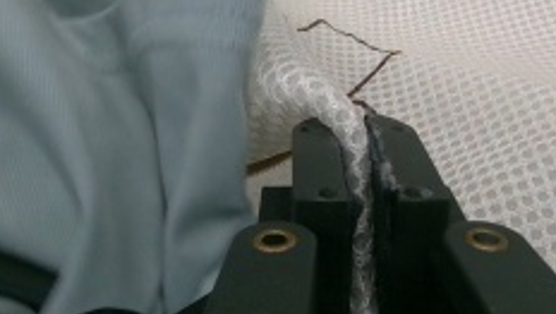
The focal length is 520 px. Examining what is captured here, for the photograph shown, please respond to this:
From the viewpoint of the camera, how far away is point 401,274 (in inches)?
3.08

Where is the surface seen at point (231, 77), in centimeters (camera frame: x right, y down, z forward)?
(-1.0, -1.7, 11.5)

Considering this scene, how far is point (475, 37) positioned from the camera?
0.616ft

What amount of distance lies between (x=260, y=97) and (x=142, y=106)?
3.1 cm

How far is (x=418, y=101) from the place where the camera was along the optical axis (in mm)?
175

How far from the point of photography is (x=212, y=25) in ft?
0.384

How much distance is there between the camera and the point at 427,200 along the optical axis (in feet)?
0.245

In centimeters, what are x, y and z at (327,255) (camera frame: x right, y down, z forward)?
(0.8, 1.5, 7.8)

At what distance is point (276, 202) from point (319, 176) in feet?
0.036

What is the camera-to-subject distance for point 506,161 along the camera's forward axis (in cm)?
14.6

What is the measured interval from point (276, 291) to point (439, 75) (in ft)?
0.454

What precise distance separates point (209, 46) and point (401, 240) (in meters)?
0.063

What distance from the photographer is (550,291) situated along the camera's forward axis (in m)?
0.060

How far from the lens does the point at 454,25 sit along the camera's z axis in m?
0.194

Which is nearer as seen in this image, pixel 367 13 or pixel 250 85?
pixel 250 85

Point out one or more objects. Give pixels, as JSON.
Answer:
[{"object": "blurred garment", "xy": [39, 97]}]

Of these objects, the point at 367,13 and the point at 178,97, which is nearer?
the point at 178,97
